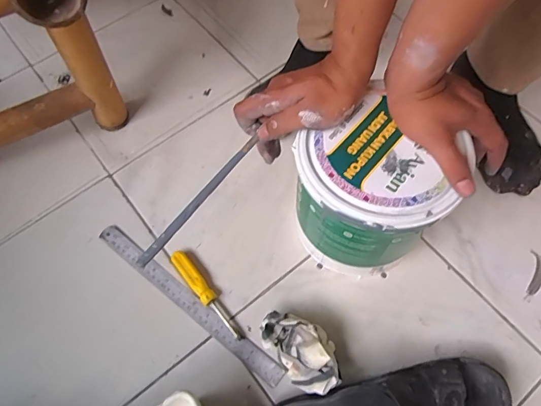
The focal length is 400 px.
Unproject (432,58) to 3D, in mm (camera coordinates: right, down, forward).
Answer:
(145, -129, 360)

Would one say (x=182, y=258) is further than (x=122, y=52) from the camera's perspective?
No

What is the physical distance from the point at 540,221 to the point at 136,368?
2.012 ft

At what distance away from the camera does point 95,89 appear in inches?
22.61

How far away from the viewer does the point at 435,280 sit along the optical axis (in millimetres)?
555

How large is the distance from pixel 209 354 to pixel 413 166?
0.344 metres

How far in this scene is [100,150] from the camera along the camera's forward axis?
66.6cm

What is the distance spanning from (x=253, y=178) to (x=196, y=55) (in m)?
0.287

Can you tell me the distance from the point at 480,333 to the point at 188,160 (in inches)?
19.20

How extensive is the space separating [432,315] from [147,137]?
0.513m

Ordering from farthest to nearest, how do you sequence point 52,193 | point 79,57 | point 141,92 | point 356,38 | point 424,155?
1. point 141,92
2. point 52,193
3. point 79,57
4. point 424,155
5. point 356,38

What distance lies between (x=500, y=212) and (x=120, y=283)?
580 mm

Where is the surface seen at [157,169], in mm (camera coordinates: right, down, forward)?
(-180, -53, 641)

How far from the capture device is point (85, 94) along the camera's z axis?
0.578 meters

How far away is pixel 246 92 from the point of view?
2.302ft

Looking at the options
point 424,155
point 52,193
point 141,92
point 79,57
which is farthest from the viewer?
point 141,92

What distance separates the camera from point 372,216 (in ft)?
1.259

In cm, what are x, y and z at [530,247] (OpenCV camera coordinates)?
(37.6, 6.4, 58.2)

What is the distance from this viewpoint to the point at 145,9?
31.67 inches

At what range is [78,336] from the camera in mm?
553

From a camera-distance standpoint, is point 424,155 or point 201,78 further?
point 201,78

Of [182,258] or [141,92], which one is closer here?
[182,258]

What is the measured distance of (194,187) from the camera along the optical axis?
0.633m
